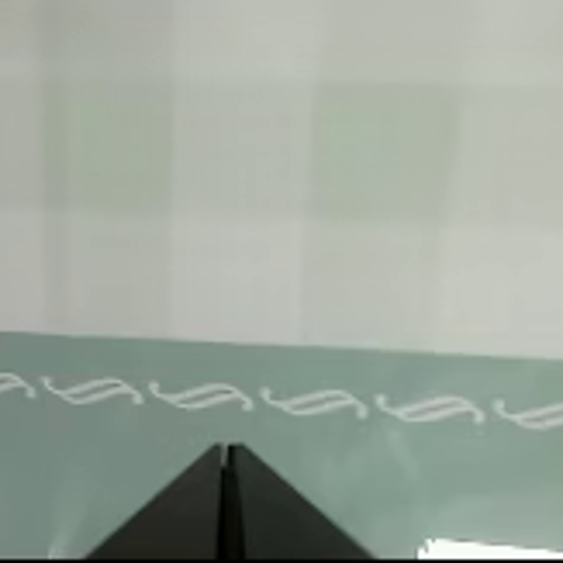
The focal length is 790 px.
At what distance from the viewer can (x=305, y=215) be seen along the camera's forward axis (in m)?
0.245

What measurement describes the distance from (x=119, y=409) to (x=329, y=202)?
9.9cm

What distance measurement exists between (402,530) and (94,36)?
0.622 feet

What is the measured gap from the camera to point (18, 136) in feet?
0.795

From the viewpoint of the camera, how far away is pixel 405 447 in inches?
10.43

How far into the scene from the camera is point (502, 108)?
0.236 m

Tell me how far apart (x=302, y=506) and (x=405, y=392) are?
112 millimetres

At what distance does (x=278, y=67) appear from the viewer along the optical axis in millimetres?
234

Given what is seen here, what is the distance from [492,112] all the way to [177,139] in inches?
3.63

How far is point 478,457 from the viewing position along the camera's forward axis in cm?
26.5

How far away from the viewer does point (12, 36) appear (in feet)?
0.764

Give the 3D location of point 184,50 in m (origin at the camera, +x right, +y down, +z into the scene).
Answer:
(-0.028, -0.068, 0.233)

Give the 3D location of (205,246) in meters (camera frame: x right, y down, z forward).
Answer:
(-0.024, -0.011, 0.249)

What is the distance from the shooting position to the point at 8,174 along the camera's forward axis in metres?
0.245

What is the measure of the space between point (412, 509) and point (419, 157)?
4.68 inches

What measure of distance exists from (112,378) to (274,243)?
0.235 feet

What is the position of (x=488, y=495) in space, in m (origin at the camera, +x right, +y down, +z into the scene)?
(0.069, 0.072, 0.269)

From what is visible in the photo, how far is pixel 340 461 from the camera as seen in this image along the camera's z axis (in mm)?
267
